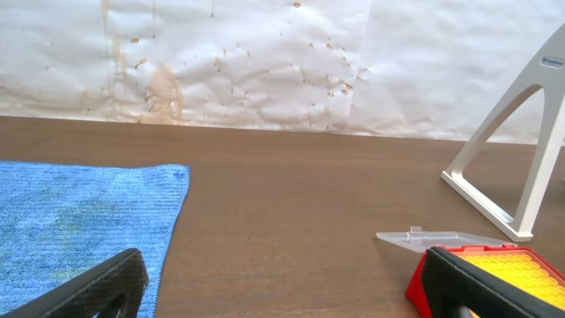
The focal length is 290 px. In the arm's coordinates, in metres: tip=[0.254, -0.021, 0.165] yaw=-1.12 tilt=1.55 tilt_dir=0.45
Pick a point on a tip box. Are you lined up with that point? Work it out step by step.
Tip box: at (517, 264)
Spot straight below the gripper: below the image
Error right in the image: about 0.240 m
Error up in the image: about 0.139 m
Image right, in the arm's axes = (cos(yaw), sin(yaw)) = (cos(-1.12), sin(-1.12)) = (0.436, -0.900)
Image up, in the arm's axes = (-sin(yaw), cos(yaw)) = (0.900, 0.436)
Move = error right * image right + error up * image up = 0.240 * (0.436, -0.900) + 0.139 * (0.900, 0.436) = (0.230, -0.155) m
New position = tip + move = (0.254, -0.021) + (0.230, -0.155) = (0.484, -0.176) m
Length of the move = sqrt(0.230^2 + (-0.155)^2) = 0.277 m
Lined up (within 0.02 m)? 0.277 >= 0.02, so no
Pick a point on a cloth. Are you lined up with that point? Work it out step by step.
Cloth: at (79, 220)
Spot straight below the gripper: below the image
Error right in the image: about -0.219 m
Error up in the image: about 0.174 m
Image right, in the arm's axes = (cos(yaw), sin(yaw)) = (cos(-1.12), sin(-1.12)) = (0.436, -0.900)
Image up, in the arm's axes = (-sin(yaw), cos(yaw)) = (0.900, 0.436)
Move = error right * image right + error up * image up = -0.219 * (0.436, -0.900) + 0.174 * (0.900, 0.436) = (0.061, 0.273) m
New position = tip + move = (0.254, -0.021) + (0.061, 0.273) = (0.315, 0.252) m
Length of the move = sqrt(0.061^2 + 0.273^2) = 0.280 m
Lined up (within 0.02 m)? 0.280 >= 0.02, so no
